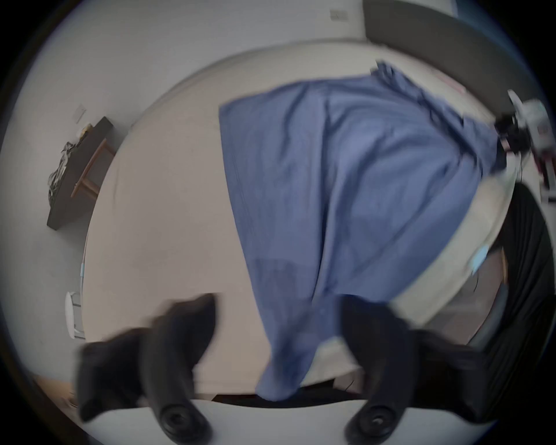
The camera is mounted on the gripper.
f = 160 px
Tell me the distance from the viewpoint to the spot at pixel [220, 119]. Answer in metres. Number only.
0.307
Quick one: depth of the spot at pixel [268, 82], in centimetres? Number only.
35.0
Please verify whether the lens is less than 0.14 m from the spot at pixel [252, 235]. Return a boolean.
False
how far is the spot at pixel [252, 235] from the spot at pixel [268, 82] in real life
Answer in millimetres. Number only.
440
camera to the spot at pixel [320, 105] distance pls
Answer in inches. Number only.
10.2
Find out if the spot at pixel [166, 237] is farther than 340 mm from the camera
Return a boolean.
False
